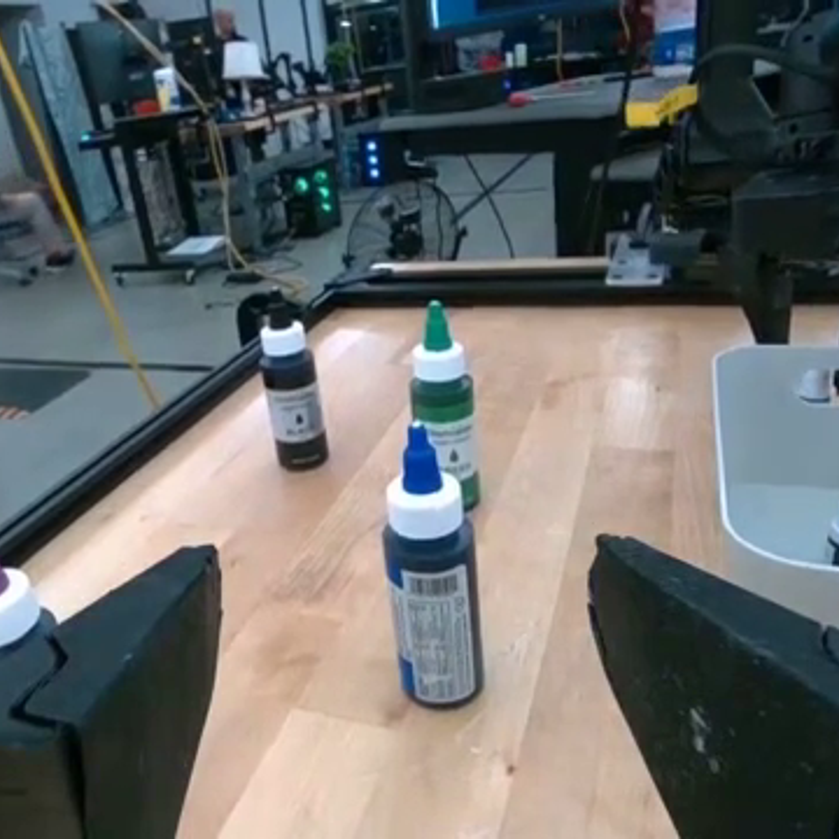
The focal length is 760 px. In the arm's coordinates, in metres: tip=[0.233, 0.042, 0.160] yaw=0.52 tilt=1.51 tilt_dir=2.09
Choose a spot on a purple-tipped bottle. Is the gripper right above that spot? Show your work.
Purple-tipped bottle: pixel (1, 621)
Going straight down, the gripper lands: below the image
Offset right in the image ~ -0.130 m
Offset up in the image ~ 0.111 m
Image right, in the arm's axes = (cos(yaw), sin(yaw)) = (cos(0.52), sin(0.52)) = (0.868, 0.497)
Image up, in the arm's axes = (-sin(yaw), cos(yaw)) = (-0.497, 0.868)
Move = offset right * image right + offset up * image up = -0.130 * (0.868, 0.497) + 0.111 * (-0.497, 0.868) = (-0.168, 0.032) m
New position = tip + move = (0.233, 0.042) + (-0.168, 0.032) = (0.065, 0.074) m
Length of the move = sqrt((-0.168)**2 + 0.032**2) = 0.171 m
Lined up (within 0.02 m)? 0.171 >= 0.02, so no
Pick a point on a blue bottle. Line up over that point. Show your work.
Blue bottle: pixel (429, 532)
Going straight down, the gripper lands: below the image
Offset right in the image ~ 0.016 m
Offset up in the image ~ 0.143 m
Image right, in the arm's axes = (cos(yaw), sin(yaw)) = (cos(0.52), sin(0.52)) = (0.868, 0.497)
Image up, in the arm's axes = (-sin(yaw), cos(yaw)) = (-0.497, 0.868)
Move = offset right * image right + offset up * image up = 0.016 * (0.868, 0.497) + 0.143 * (-0.497, 0.868) = (-0.057, 0.132) m
New position = tip + move = (0.233, 0.042) + (-0.057, 0.132) = (0.176, 0.174) m
Length of the move = sqrt((-0.057)**2 + 0.132**2) = 0.144 m
Already lined up (within 0.02 m)? 0.144 >= 0.02, so no
